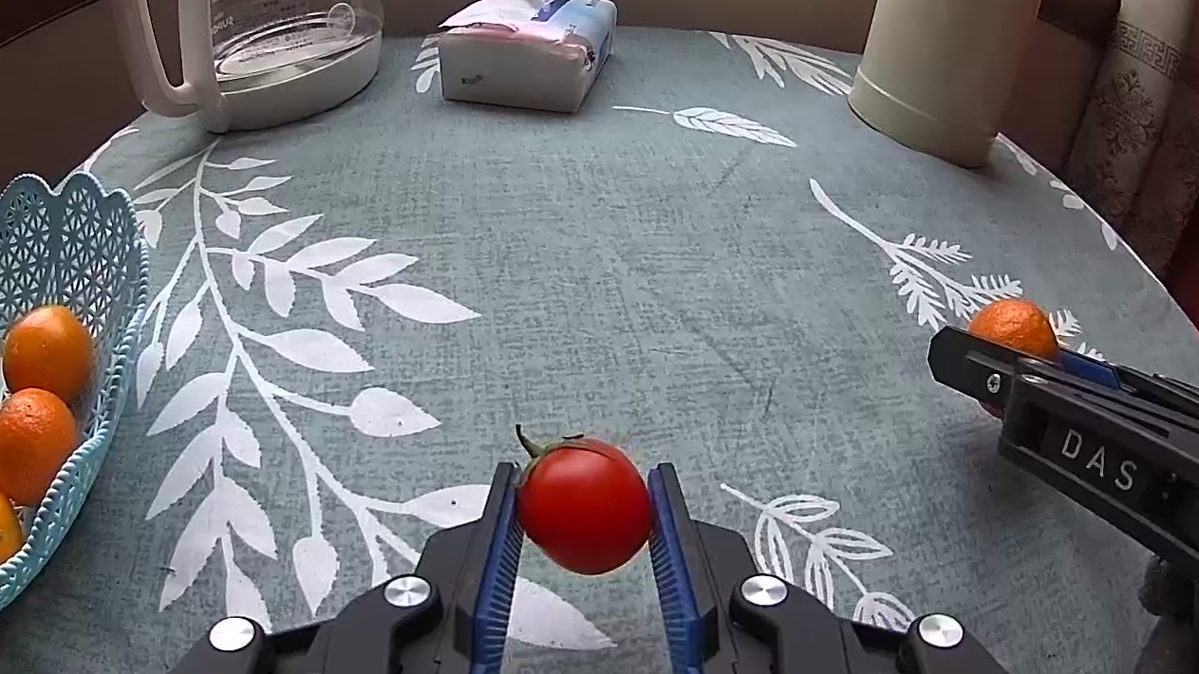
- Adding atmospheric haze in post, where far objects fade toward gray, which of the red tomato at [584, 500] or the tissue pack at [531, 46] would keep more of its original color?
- The red tomato.
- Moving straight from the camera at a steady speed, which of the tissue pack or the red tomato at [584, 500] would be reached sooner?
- The red tomato.
